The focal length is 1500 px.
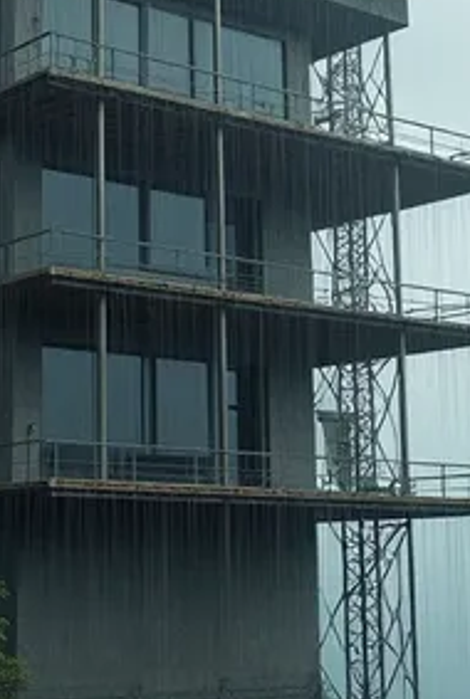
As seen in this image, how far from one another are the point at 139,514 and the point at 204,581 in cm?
233

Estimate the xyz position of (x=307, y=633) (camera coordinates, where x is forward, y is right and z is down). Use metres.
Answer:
(34.23, 1.62, 6.40)

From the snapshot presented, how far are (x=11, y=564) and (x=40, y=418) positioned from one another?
3.03 meters

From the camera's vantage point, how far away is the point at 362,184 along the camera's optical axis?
36.8 m

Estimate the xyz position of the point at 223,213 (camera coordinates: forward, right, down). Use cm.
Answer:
(3181, -24, -288)

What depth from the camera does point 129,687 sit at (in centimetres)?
3016

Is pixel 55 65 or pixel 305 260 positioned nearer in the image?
pixel 55 65

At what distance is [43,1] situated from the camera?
31274 millimetres

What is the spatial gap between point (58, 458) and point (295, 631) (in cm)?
765

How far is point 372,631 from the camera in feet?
138

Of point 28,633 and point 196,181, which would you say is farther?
point 196,181

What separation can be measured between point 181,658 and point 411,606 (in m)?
10.4

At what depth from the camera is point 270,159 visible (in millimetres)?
34360

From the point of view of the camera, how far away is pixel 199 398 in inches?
1294

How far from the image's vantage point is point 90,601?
97.6 feet

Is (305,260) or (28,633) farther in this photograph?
(305,260)

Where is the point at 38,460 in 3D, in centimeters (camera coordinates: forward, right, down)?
(2910, -383, 217)

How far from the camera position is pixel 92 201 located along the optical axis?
31.7m

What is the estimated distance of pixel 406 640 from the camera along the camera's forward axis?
134 feet

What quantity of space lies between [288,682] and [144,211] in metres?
10.9

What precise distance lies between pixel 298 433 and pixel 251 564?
3.32 metres
